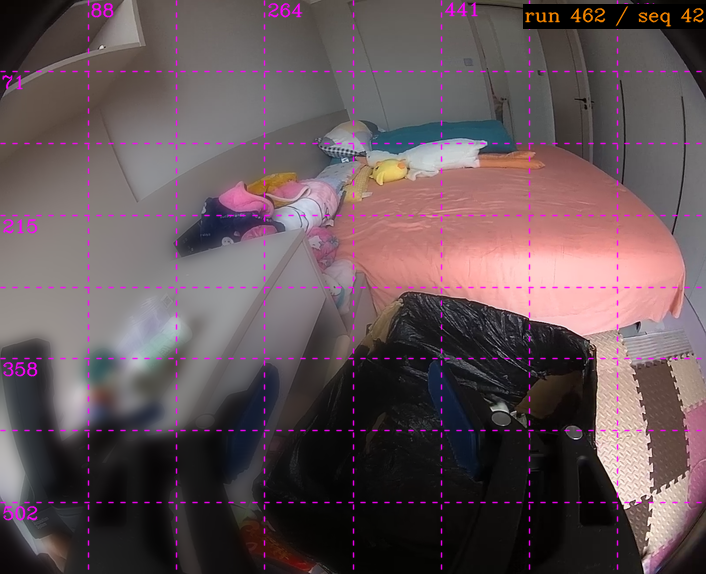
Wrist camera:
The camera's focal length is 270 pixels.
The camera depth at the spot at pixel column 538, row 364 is 31.8 centimetres.
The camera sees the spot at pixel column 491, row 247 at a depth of 79.7 centimetres.
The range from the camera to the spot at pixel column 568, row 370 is 27.5 centimetres.
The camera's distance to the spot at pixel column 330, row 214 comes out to 111.0 centimetres.
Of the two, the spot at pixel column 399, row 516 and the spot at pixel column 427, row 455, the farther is the spot at pixel column 427, row 455.
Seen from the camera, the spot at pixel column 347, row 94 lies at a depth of 229.0 centimetres.
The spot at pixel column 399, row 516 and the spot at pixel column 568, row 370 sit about 33.9 centimetres from each other.
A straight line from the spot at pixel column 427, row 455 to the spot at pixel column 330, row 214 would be 97.0 centimetres long.
